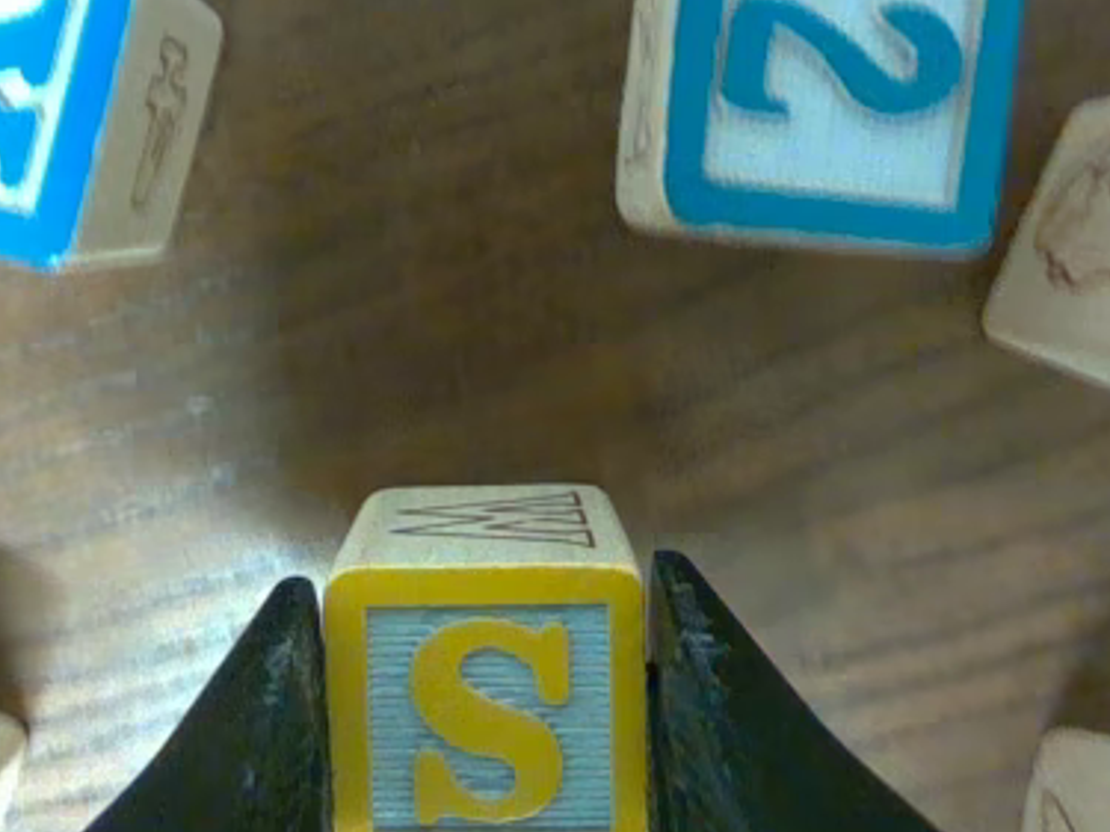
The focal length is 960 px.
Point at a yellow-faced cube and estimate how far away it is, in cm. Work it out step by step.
Pixel: (483, 602)
Edges: (330, 667), (644, 660)
Apparent size = sqrt((644 - 330)^2 + (667 - 660)^2) = 314 px
Physical size ≈ 2.7 cm
Distance from the camera = focal length * physical size / apparent size = 960 * 2.7 / 314 = 8.3 cm
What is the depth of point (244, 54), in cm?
11.6
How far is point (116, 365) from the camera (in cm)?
11.9
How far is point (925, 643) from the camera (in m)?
0.118
